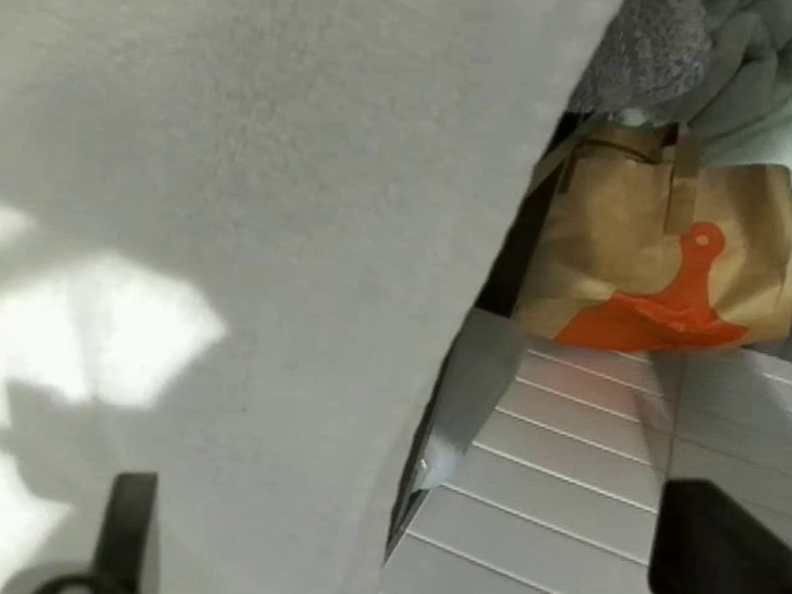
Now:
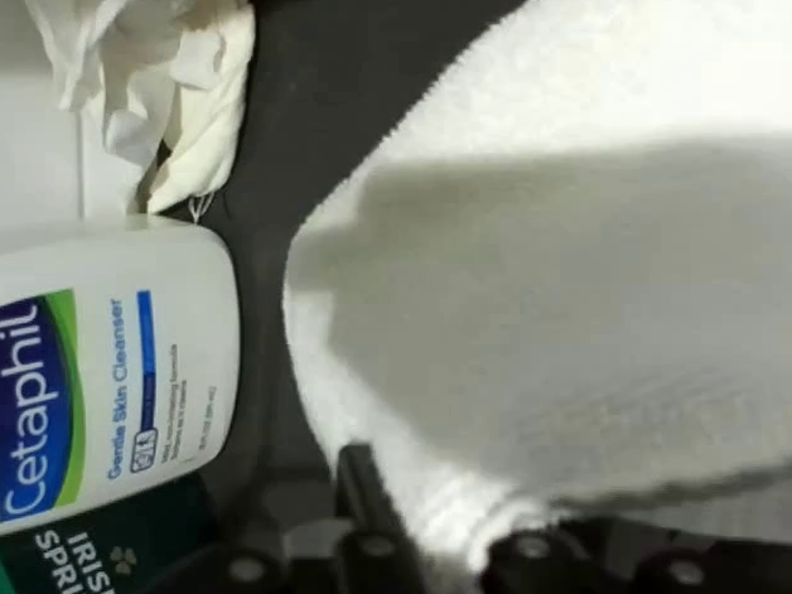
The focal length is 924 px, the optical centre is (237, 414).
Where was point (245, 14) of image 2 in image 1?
out of view
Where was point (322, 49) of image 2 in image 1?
out of view
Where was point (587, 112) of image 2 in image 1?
out of view
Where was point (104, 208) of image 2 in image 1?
out of view
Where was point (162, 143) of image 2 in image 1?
out of view
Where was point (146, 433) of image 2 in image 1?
out of view
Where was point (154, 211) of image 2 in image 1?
out of view
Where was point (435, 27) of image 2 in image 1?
out of view
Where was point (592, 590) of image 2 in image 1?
on the gripper
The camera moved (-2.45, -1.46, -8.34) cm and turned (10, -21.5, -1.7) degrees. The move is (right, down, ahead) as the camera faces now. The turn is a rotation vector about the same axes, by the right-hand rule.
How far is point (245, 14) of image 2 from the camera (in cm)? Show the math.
In image 1: out of view, so can't triangulate
Estimated depth ~ 31.1 cm
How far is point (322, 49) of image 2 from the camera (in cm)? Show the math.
In image 1: out of view, so can't triangulate
Estimated depth ~ 29.9 cm
